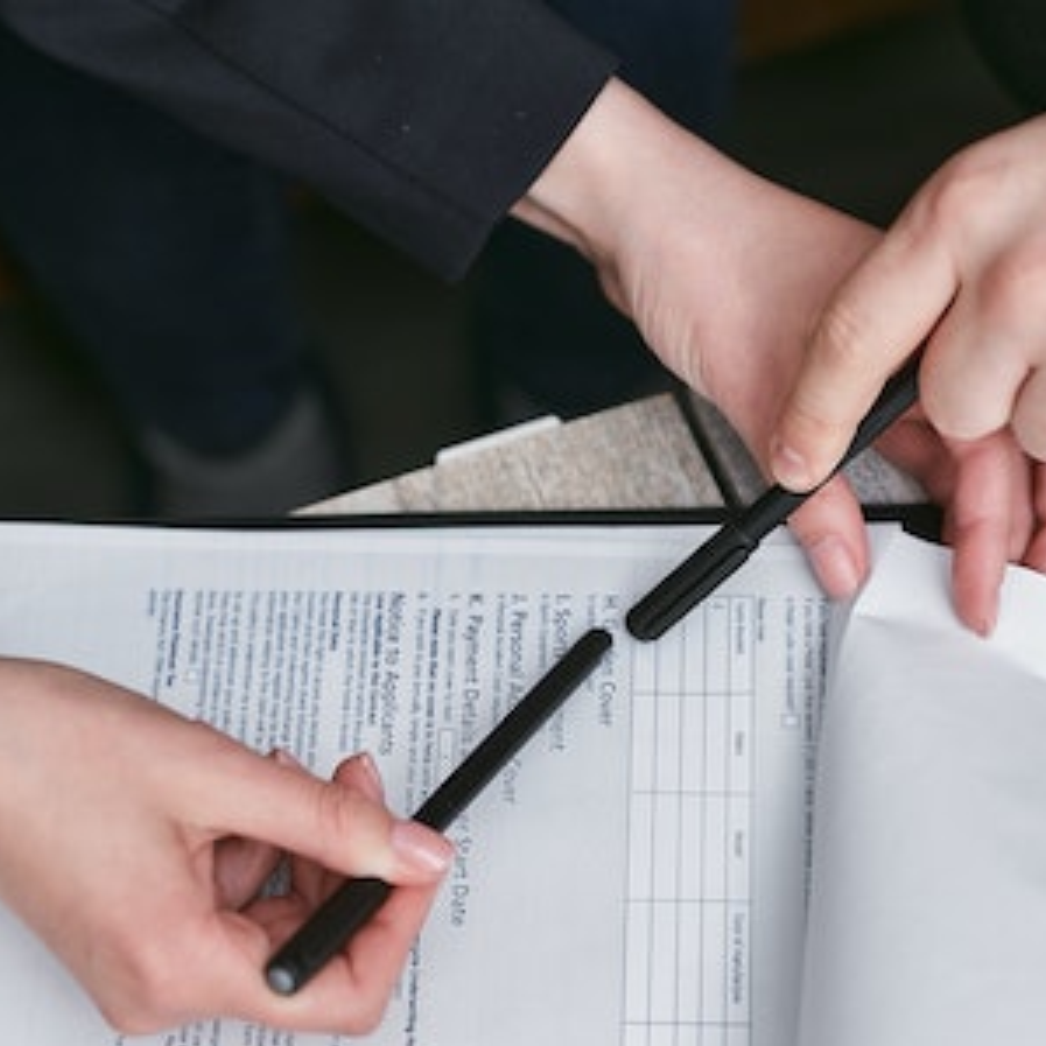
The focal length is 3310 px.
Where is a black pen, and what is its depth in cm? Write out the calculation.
Pixel: (435, 816)
Endpoints: (274, 988), (606, 631)
Apparent span = √((606 − 274)² + (988 − 631)²) = 488 px
Physical span ≈ 11.8 cm
Distance from the camera = focal length × physical span / apparent span = 3310 × 11.8 / 488 = 80.0 cm
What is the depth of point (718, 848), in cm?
82.9
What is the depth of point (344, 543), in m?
0.883
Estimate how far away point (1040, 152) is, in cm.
83.7
